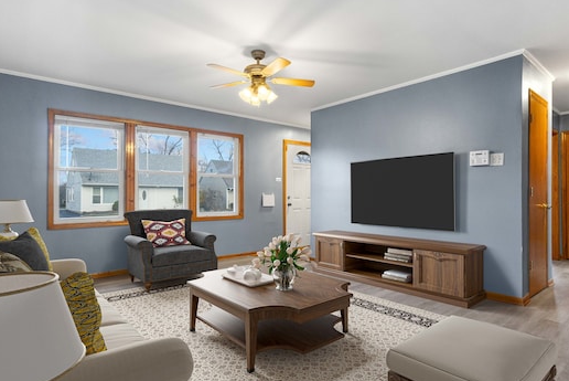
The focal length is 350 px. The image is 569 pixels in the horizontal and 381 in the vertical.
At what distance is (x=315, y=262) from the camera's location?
5020mm

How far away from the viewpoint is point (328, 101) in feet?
17.3

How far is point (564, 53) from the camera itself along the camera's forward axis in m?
3.39

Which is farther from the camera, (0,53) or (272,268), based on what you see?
(0,53)

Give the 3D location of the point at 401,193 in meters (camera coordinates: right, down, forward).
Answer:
(1.50, 0.04, 4.39)

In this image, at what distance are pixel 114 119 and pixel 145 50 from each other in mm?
1710

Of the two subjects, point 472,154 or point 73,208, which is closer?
point 472,154

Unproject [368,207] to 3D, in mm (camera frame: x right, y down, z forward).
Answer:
(1171, 231, 4784)

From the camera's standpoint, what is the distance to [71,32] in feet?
10.2

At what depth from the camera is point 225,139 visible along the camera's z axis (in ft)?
19.7

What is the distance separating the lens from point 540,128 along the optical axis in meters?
3.82

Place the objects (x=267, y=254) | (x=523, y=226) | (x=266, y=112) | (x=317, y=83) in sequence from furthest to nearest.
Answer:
(x=266, y=112)
(x=317, y=83)
(x=523, y=226)
(x=267, y=254)

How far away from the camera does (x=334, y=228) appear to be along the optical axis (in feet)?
17.5

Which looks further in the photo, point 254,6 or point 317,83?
point 317,83

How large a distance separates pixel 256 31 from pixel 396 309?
9.35ft

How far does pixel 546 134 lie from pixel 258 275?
12.2ft

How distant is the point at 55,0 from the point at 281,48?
1.81m

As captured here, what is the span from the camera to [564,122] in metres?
5.81

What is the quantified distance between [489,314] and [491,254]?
69cm

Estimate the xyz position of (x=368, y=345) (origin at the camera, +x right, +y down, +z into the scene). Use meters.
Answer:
(0.63, 1.14, 2.54)

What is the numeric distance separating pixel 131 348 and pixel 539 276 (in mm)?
4268

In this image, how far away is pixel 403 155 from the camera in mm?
4469

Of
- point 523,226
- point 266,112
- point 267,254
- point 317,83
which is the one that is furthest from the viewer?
point 266,112
